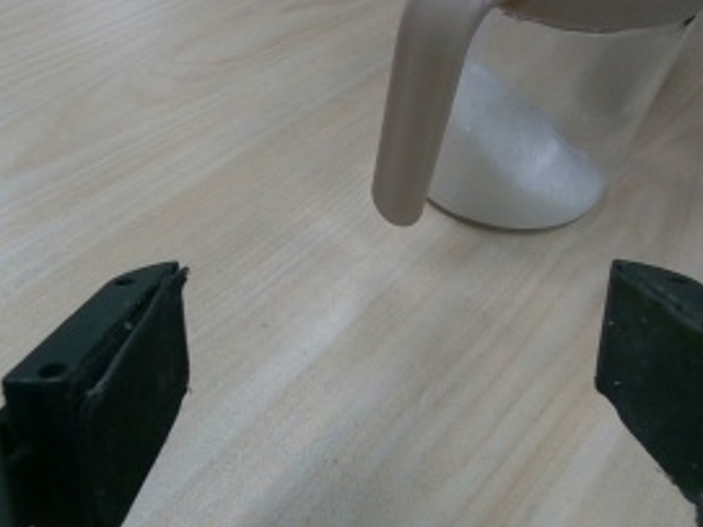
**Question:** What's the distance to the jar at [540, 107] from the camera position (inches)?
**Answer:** About 6 inches

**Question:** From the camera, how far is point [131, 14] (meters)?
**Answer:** About 0.28 meters

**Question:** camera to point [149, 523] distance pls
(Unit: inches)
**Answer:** About 5 inches

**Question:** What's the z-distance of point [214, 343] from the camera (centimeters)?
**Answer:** About 16 centimeters

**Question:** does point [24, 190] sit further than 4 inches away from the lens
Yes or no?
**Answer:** Yes

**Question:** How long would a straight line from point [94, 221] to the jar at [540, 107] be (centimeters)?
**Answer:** About 15 centimeters

